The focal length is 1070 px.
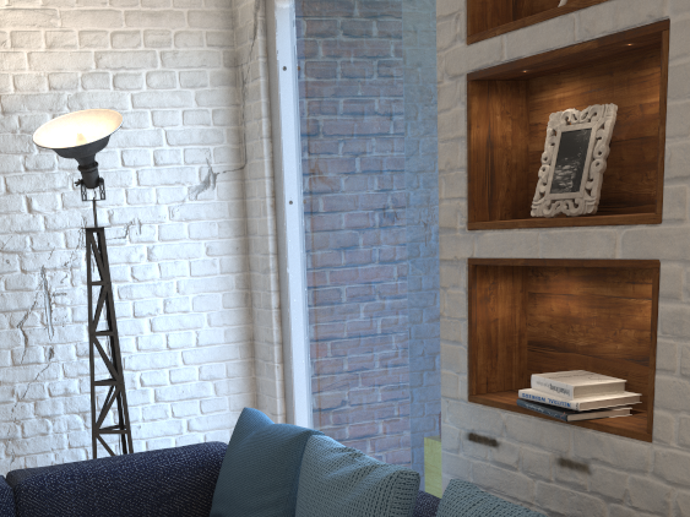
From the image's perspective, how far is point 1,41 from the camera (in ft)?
13.8

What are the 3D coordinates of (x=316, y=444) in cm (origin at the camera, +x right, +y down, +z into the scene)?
(-7, 51, 297)

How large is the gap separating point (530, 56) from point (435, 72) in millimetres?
884

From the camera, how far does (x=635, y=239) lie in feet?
7.58

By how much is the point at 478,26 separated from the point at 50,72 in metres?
2.07

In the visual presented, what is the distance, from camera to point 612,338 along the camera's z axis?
2.64 m

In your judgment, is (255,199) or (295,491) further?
(255,199)

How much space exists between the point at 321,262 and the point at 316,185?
0.29 meters

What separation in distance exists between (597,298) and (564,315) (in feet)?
0.43

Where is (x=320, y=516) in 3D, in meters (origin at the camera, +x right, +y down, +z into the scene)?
(-0.06, 0.66, 2.75)

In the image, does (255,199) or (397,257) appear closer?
(397,257)

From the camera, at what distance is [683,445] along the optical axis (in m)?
2.19

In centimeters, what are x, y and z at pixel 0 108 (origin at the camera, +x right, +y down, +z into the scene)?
(-132, -57, 422)

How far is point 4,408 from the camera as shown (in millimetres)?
4197

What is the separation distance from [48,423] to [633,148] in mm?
2662

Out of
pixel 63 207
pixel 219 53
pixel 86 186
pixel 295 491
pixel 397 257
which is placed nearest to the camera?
pixel 295 491

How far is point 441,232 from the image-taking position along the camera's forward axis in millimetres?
2966

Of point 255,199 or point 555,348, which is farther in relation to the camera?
point 255,199

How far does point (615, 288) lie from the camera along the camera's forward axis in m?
2.62

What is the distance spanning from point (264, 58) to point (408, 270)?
124 centimetres

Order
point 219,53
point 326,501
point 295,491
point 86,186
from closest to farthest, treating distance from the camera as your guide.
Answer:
1. point 326,501
2. point 295,491
3. point 86,186
4. point 219,53

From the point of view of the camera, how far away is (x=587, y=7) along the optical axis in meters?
2.45

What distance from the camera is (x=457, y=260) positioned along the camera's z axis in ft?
9.51
